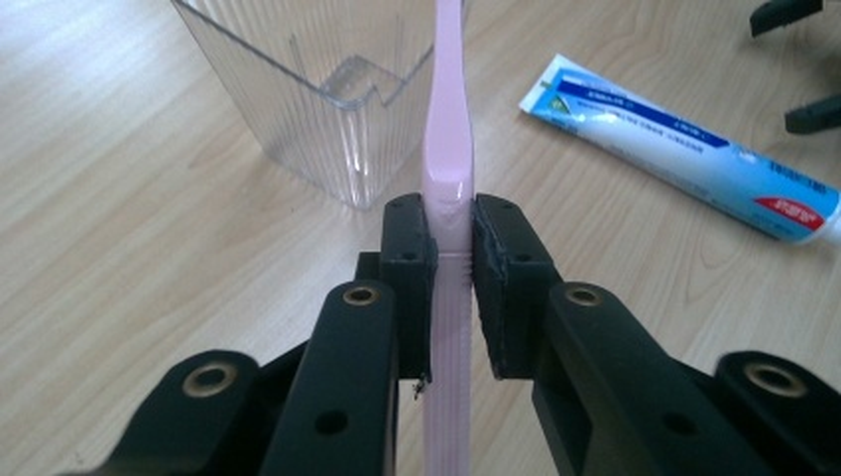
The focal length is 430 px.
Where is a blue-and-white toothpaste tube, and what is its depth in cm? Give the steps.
Pixel: (685, 149)
Edge pixels: (674, 185), (701, 127)
Size in the image = √((701 − 674)² + (185 − 127)²) = 64 px
Physical size ≈ 3.7 cm
Distance = focal length × physical size ÷ size in the image = 430 × 3.7 ÷ 64 = 24.9 cm
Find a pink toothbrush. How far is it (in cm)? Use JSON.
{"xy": [447, 127], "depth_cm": 10.5}
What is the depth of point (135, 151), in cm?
26.6
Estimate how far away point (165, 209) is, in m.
0.254
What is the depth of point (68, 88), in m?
0.280
